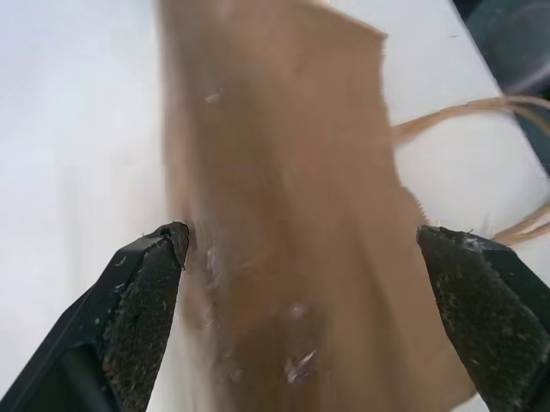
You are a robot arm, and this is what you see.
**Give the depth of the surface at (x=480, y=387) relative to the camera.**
The depth is 7.1 cm.

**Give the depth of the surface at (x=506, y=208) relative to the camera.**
The depth is 19.8 cm.

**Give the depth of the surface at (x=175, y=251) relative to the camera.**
The depth is 9.4 cm.

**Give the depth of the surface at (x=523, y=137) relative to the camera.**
The depth is 20.9 cm.

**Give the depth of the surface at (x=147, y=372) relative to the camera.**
The depth is 7.1 cm.

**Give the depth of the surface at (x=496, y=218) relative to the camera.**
The depth is 19.6 cm.

